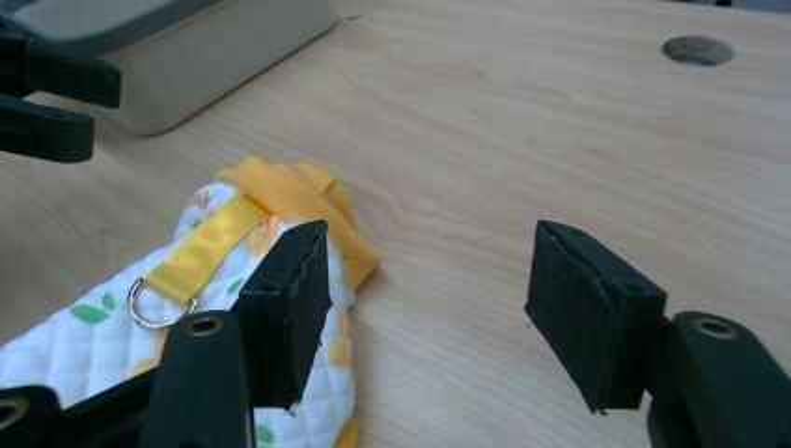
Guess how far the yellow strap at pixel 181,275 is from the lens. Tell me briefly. Looking through the camera, the yellow strap at pixel 181,275 is about 6.3 inches away.
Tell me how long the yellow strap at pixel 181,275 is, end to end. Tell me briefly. The longest side of the yellow strap at pixel 181,275 is approximately 2.1 inches.
